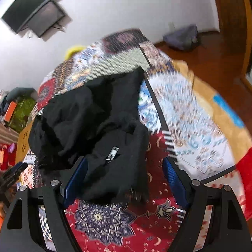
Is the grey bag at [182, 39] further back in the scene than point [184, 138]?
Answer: Yes
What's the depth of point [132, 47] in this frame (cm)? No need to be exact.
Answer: 53
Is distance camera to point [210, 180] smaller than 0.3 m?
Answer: Yes
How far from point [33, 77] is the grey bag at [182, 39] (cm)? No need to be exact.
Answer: 197
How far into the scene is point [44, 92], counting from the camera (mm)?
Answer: 604
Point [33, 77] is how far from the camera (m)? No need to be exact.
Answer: 1.22
